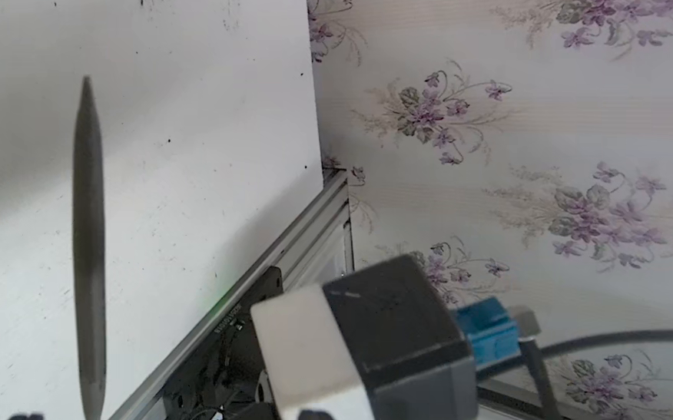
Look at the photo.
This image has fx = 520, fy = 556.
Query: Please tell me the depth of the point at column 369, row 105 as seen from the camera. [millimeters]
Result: 731
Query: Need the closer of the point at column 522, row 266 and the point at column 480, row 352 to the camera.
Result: point at column 480, row 352
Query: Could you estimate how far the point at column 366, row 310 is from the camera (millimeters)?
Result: 142
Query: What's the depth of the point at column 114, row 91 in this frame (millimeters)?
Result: 342
